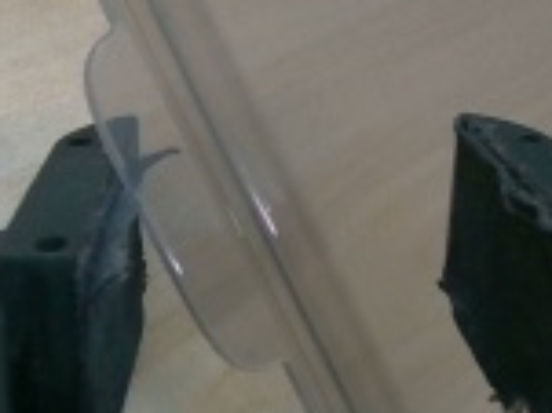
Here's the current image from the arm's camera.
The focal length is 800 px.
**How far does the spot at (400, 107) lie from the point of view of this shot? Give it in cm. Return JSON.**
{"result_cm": 14.6}

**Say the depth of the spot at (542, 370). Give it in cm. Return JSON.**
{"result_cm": 7.9}

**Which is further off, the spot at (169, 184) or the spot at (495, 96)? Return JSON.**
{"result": "spot at (495, 96)"}

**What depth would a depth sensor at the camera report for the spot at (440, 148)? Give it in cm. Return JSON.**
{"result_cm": 14.8}

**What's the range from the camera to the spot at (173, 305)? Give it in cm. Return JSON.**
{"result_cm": 10.0}

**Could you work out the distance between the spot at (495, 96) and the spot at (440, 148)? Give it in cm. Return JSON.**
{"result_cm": 2.5}

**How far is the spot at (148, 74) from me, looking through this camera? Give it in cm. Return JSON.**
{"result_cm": 11.2}

